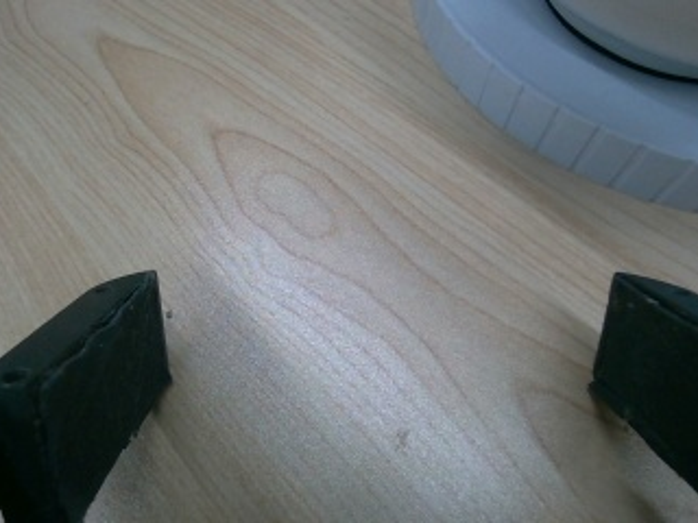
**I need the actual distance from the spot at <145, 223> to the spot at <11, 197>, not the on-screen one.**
3.7 cm

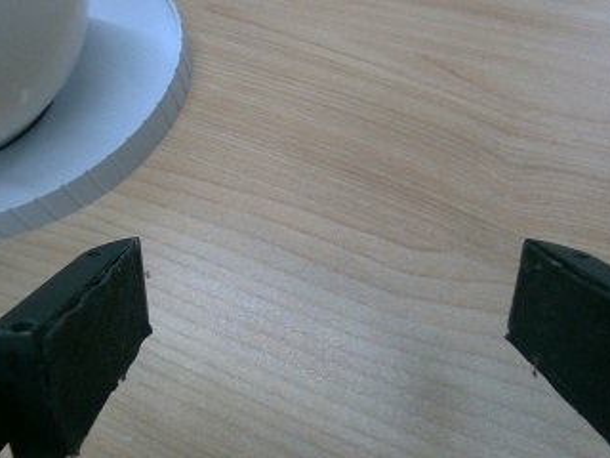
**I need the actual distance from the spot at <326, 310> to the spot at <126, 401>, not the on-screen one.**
7.0 cm

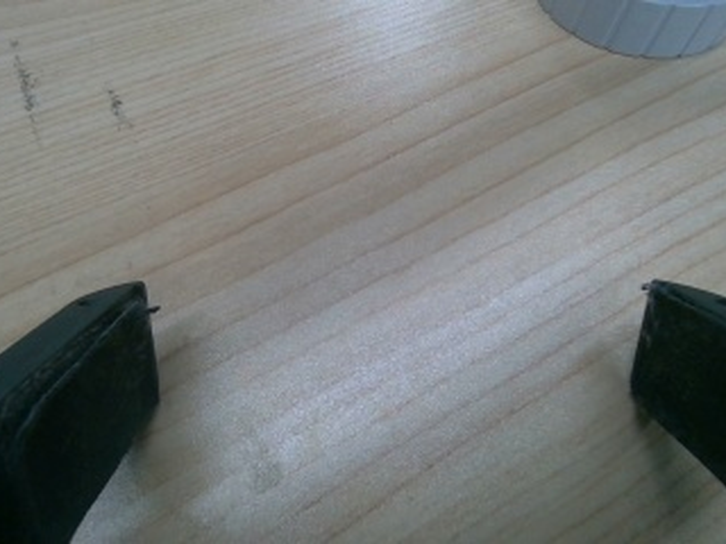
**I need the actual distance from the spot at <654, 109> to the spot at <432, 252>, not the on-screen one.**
7.5 cm

